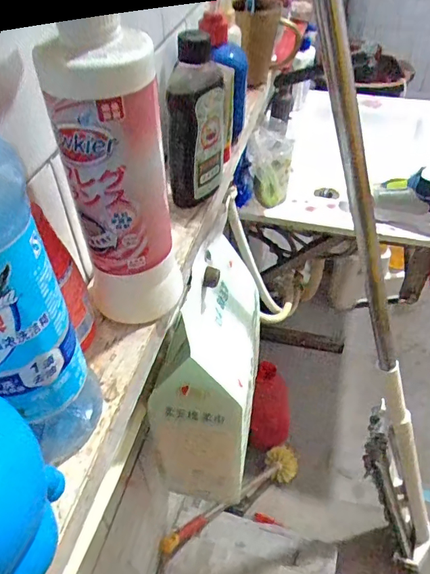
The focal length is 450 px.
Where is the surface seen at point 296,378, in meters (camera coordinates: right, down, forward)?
(0.218, 0.243, 1.213)

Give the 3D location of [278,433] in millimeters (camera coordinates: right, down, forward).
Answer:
(170, 389, 1204)

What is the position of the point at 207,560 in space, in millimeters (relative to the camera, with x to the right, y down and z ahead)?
(-15, 512, 849)

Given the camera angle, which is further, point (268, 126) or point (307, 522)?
point (307, 522)

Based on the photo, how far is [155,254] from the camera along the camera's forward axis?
1.004ft

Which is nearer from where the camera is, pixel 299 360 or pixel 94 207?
pixel 94 207

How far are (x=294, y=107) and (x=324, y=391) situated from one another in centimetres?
73.4

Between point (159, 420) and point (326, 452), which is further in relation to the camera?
point (326, 452)

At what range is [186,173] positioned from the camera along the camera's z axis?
1.351 feet

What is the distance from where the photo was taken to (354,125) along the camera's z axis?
40.3cm

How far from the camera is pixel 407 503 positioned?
953mm

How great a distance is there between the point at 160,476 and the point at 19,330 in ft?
1.380

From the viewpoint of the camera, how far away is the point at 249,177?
699mm

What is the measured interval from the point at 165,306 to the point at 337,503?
3.481 ft

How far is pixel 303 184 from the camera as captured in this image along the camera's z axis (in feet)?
4.017

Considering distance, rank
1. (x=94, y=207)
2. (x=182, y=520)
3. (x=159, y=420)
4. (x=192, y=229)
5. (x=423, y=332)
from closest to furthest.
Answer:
(x=94, y=207) → (x=192, y=229) → (x=159, y=420) → (x=182, y=520) → (x=423, y=332)

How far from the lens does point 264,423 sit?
1194mm

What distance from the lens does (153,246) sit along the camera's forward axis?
0.300 m

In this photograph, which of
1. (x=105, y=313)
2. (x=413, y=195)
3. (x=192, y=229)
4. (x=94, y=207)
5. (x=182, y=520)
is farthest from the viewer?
(x=182, y=520)

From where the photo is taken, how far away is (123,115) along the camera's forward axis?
23.3cm

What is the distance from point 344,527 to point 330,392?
1.081ft

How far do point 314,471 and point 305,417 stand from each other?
0.468ft

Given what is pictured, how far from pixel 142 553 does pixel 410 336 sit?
1082 millimetres
